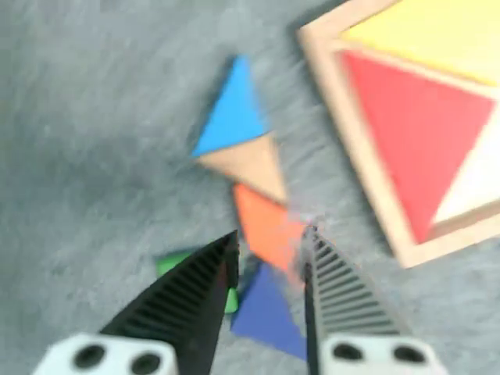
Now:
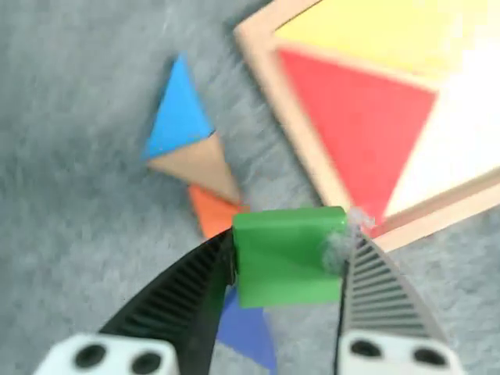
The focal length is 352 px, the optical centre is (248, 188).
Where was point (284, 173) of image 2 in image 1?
[333, 175]
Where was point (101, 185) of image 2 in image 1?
[147, 181]
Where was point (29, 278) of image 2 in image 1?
[61, 273]
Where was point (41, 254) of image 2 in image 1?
[76, 248]
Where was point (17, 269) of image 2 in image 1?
[50, 263]
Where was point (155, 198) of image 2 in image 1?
[199, 196]
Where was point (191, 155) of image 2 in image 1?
[244, 153]
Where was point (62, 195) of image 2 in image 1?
[106, 189]
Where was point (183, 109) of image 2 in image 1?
[241, 107]
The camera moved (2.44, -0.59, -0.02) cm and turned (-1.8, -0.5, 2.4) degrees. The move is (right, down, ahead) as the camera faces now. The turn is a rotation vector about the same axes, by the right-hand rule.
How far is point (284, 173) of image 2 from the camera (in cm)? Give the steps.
Match in image 1: (333, 175)
Lens distortion: small
With the camera's turn undone = (333, 175) rotated by (1.8, 0.5, -2.4) degrees = (336, 160)
Shift in x = 336 - 284 = 52 px
Pixels from centre = 336 - 248 = 88 px
Depth = (focal length · move right - pixels from centre · move ahead) / shift = (352 · 2.44 - 88 · (-0.02)) / 52 = (858.88 - (-1.76)) / 52 = 860.64 / 52 = 16.6 cm
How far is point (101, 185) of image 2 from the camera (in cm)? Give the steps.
Match in image 1: (147, 181)
Lens distortion: small
With the camera's turn undone = (147, 181) rotated by (1.8, 0.5, -2.4) degrees = (150, 174)
Shift in x = 150 - 101 = 49 px
Pixels from centre = 150 - 248 = -98 px
Depth = (focal length · move right - pixels from centre · move ahead) / shift = (352 · 2.44 - (-98) · (-0.02)) / 49 = (858.88 - 1.96) / 49 = 856.92 / 49 = 17.5 cm
